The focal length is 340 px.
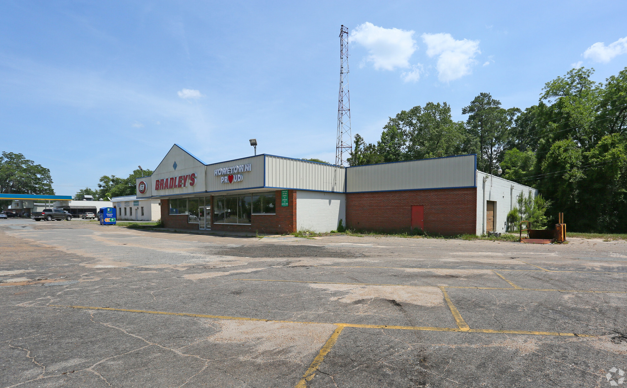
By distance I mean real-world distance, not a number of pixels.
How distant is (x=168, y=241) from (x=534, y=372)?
19.7 m

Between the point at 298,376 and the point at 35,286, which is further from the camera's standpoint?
the point at 35,286

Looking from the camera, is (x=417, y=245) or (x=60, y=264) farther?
(x=417, y=245)

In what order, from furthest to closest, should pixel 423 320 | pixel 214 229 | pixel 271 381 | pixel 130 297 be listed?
pixel 214 229 → pixel 130 297 → pixel 423 320 → pixel 271 381

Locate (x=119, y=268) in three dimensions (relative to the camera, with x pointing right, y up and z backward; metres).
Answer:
(-6.07, -2.33, -10.75)

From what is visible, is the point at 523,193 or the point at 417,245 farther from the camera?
the point at 523,193

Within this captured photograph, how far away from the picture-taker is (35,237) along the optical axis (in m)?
23.9

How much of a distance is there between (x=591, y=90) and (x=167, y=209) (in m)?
49.2

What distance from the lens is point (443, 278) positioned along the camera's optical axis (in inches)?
351

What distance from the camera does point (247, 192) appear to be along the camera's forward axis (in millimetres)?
25508

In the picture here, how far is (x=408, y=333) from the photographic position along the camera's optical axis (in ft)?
16.5

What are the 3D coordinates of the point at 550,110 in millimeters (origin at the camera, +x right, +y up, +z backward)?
(27386, 9657, -39892)

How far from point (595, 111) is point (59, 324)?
48.9m

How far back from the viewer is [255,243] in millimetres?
18962

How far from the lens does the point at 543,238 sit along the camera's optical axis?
20300 mm

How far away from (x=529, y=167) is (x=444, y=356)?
50309 millimetres

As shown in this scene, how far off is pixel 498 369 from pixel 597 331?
95.2 inches

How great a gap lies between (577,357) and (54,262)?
578 inches

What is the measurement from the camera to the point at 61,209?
2377 inches

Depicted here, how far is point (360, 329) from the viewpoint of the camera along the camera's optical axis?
5226 mm

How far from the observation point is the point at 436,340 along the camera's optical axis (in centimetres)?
476

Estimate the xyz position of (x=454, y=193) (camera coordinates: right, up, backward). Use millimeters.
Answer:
(9125, 25, -22358)

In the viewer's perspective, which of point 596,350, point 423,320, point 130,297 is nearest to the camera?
point 596,350
